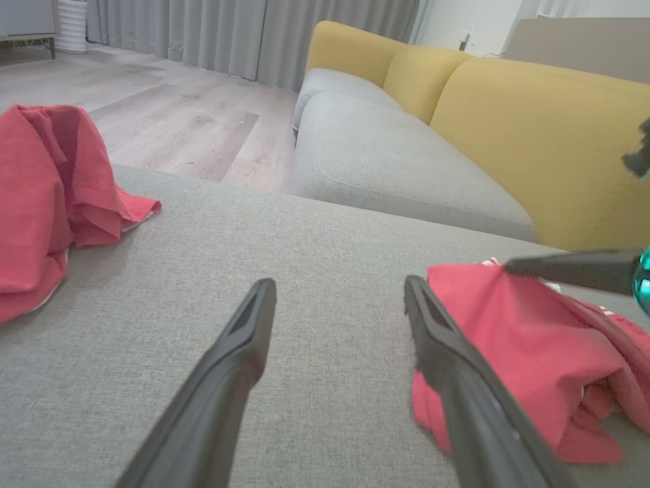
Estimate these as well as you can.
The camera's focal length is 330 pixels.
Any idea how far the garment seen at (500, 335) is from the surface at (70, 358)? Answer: about 27.6 cm
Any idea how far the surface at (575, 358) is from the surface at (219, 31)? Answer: about 395.6 cm
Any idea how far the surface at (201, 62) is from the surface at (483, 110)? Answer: about 320.1 cm
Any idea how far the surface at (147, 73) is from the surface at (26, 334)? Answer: about 305.7 cm
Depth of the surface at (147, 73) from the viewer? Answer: about 264.4 cm
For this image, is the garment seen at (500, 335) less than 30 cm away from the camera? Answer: yes
